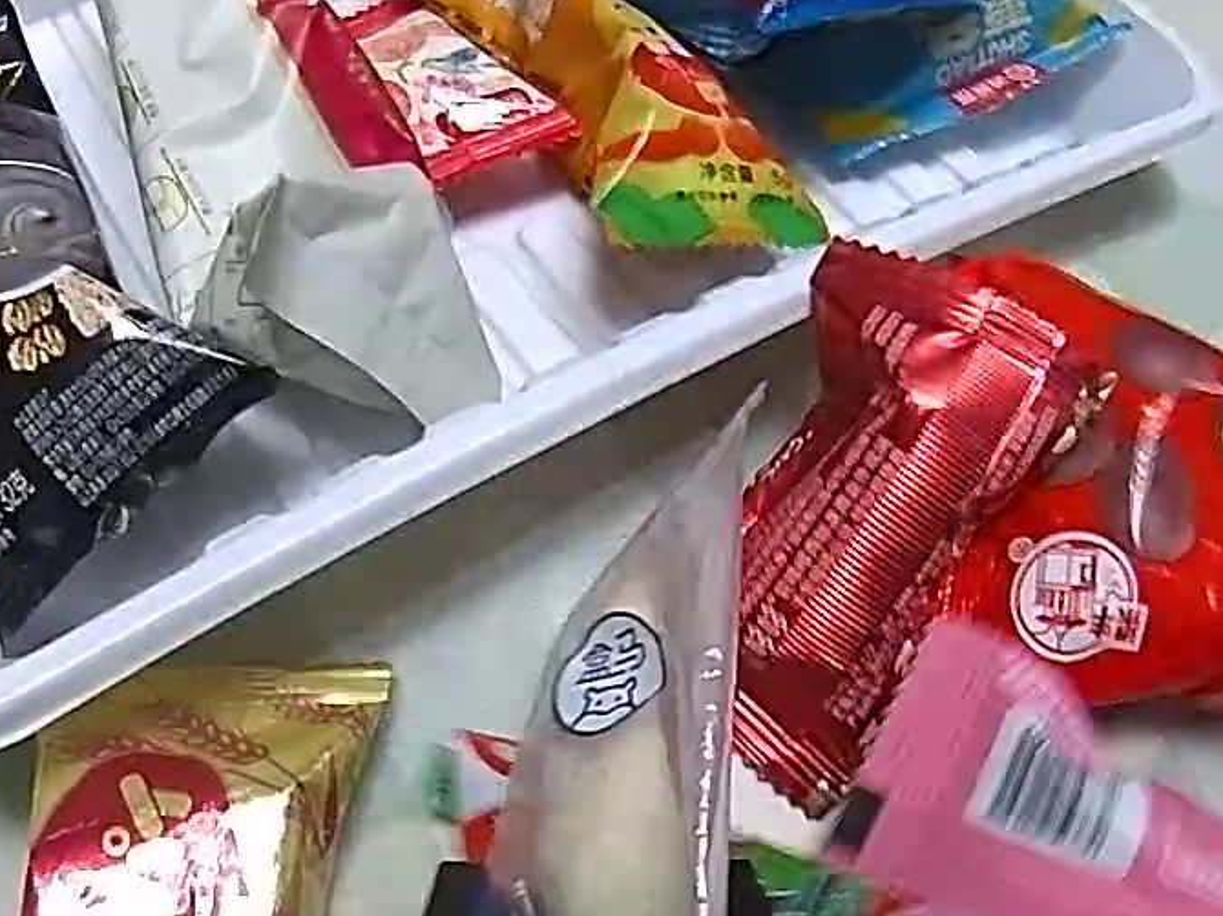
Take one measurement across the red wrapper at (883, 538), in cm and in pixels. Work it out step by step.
Physical size ≈ 7.8 cm
Edge pixels: (801, 804), (968, 265)
Size in the image = √((968 − 801)² + (804 − 265)²) = 564 px
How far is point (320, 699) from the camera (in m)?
0.146
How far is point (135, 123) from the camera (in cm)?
16.9
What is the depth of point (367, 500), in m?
0.132
